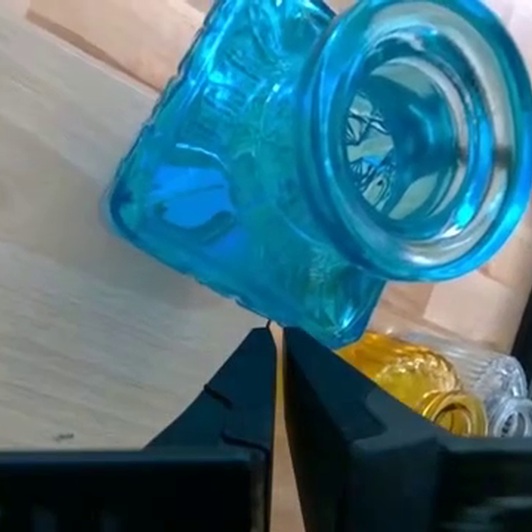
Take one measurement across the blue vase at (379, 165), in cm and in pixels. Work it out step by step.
Actual size ~ 7.2 cm
Edges: (187, 52), (504, 239)
Size in pixels = sqrt((504 - 187)**2 + (239 - 52)**2) = 368 px
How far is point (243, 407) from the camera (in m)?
0.069
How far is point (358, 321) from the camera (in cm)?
11.9
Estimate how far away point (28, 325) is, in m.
0.173
